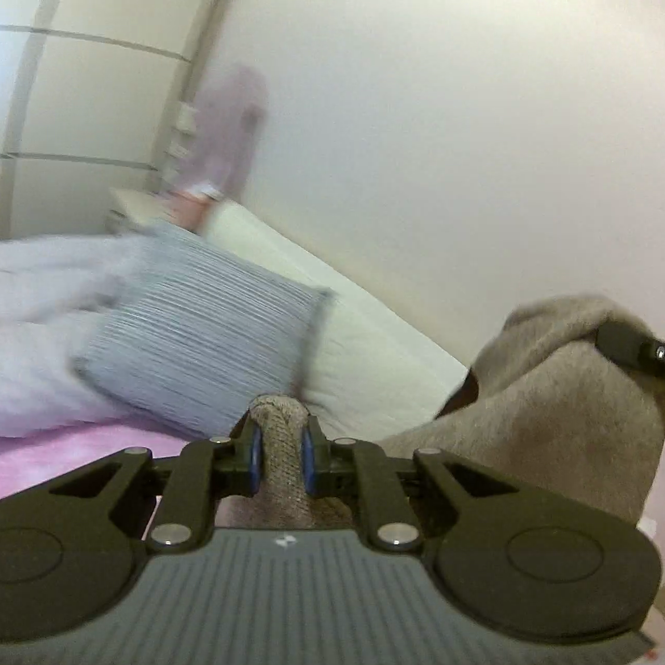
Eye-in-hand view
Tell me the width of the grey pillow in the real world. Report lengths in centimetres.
37.5
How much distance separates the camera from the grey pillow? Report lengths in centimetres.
68.1
